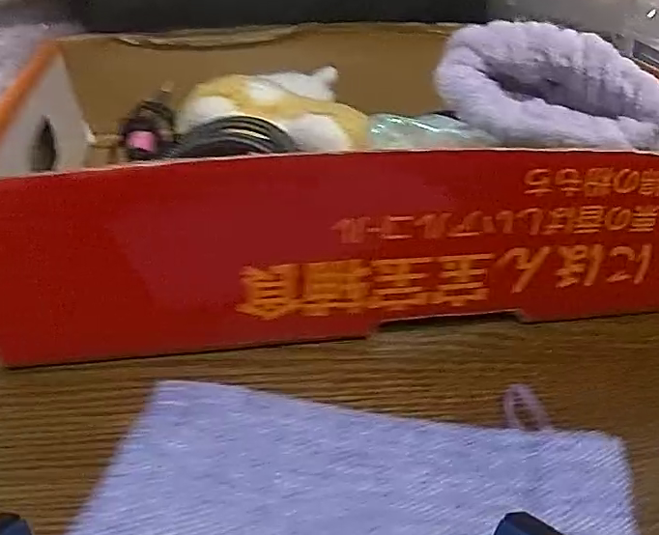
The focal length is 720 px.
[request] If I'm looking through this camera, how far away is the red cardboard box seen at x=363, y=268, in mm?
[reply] ~237 mm
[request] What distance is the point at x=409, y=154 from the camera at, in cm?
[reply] ~21.8 cm
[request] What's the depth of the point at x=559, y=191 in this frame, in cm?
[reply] ~23.6 cm
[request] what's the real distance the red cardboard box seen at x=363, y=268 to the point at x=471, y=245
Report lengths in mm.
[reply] ~38 mm
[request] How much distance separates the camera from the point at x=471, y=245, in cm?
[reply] ~24.0 cm
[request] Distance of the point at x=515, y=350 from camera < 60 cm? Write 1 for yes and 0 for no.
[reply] 1
